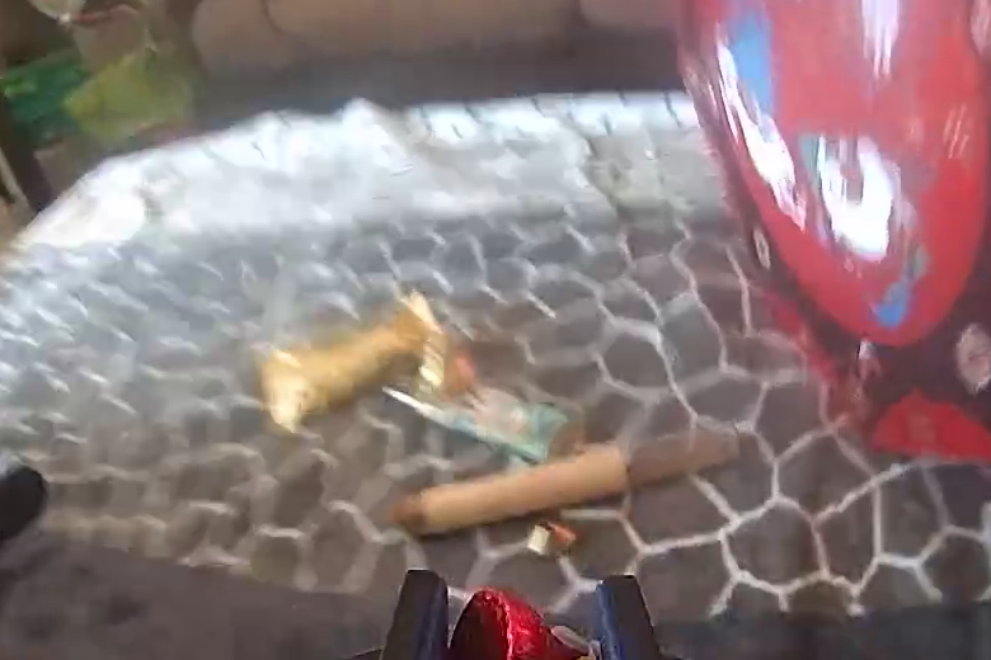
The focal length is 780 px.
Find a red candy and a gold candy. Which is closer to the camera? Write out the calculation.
Red candy: at (510, 658), depth ≈ 10.6 cm
Gold candy: at (297, 377), depth ≈ 33.9 cm
Comparison: 10.6 < 33.9
Closer to the camera: red candy
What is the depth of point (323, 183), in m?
0.498
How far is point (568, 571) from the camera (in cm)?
25.9
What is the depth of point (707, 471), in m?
0.277
